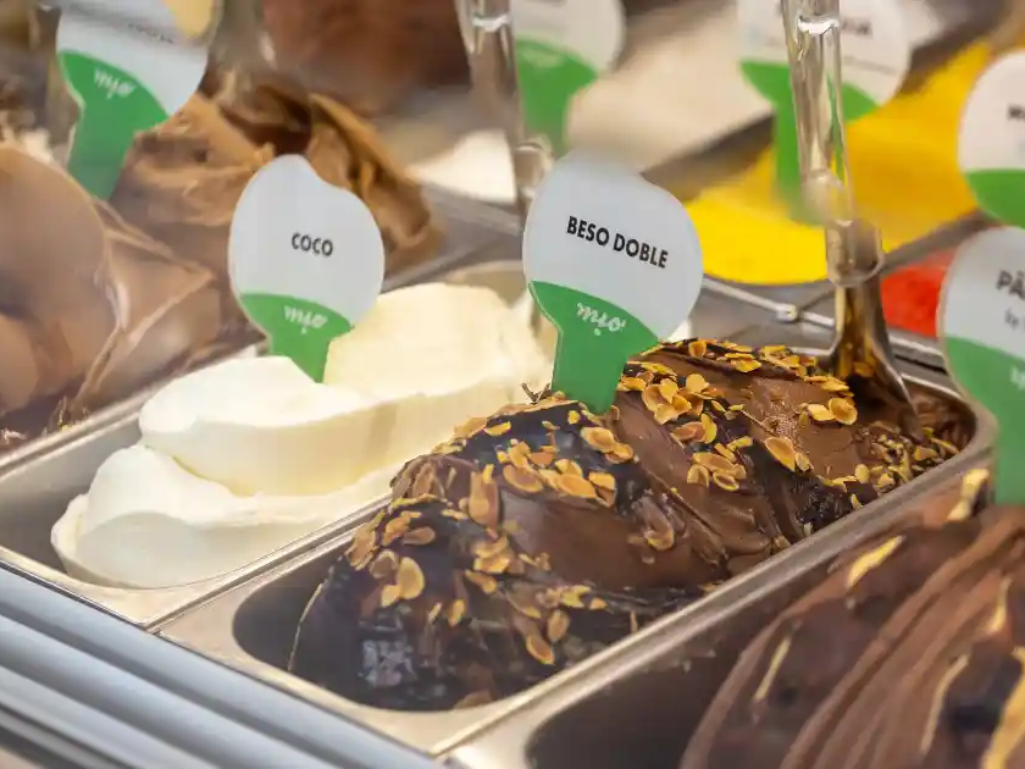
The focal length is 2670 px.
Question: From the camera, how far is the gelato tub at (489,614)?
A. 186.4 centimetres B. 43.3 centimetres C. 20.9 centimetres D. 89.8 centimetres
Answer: D.

